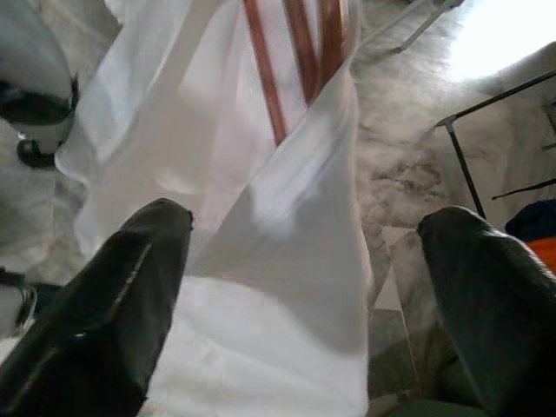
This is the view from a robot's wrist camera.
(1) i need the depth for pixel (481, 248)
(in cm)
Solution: About 7.6cm.
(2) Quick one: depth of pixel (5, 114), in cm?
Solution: About 38.2cm.
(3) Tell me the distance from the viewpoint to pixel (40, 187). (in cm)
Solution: About 72.7cm.
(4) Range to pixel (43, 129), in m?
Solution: About 0.437m.
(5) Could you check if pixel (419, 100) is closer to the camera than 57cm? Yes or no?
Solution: No.
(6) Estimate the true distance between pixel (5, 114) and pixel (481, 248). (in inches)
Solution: About 18.6in.
